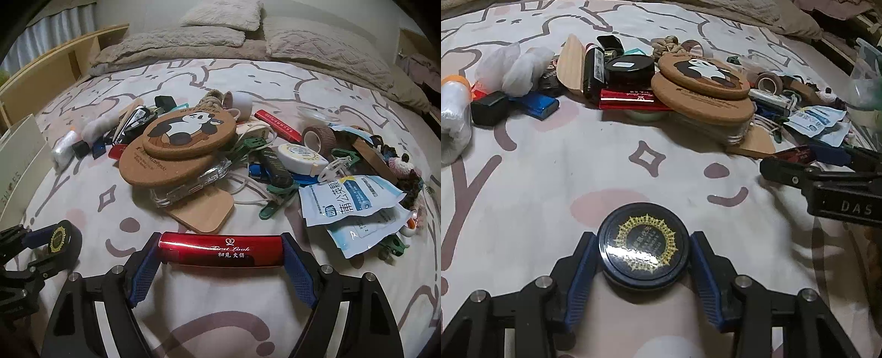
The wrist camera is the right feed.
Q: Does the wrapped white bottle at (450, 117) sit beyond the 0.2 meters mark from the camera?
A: Nope.
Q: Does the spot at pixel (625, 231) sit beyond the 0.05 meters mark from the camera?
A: Yep.
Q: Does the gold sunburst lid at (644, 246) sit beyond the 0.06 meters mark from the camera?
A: Yep.
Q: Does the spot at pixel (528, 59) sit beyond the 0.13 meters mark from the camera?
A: Yep.
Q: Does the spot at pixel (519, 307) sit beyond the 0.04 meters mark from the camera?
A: Yep.
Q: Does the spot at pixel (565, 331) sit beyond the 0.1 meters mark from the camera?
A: Nope.
